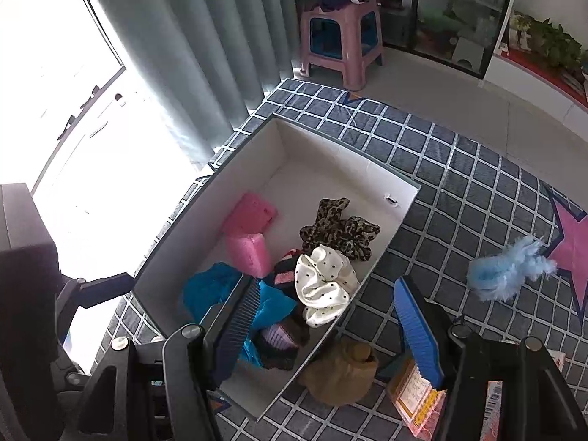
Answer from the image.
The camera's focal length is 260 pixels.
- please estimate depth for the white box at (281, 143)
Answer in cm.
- Approx. 35.3 centimeters
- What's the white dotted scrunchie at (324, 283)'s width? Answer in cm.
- Approx. 6.5 centimeters
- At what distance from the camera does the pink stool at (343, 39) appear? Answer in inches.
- Approx. 39.2 inches
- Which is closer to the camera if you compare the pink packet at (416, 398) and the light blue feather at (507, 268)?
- The pink packet
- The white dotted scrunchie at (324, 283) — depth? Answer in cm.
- Approx. 24.2 centimeters
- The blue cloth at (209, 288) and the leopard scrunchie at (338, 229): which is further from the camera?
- The leopard scrunchie
